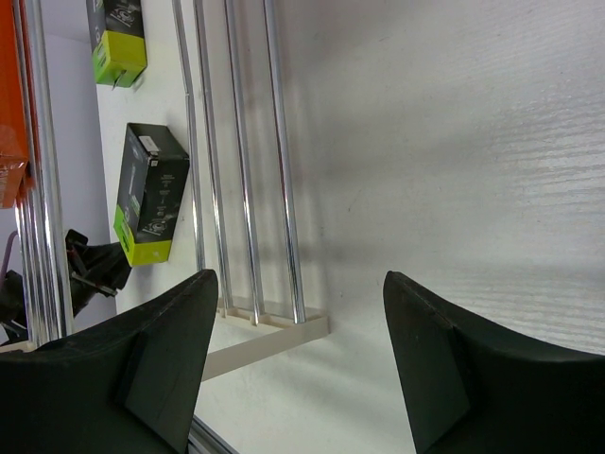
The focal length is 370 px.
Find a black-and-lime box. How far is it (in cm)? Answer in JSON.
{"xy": [154, 170], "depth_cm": 45.9}
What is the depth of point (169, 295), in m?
0.111
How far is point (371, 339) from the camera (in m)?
0.275
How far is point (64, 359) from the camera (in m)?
0.057
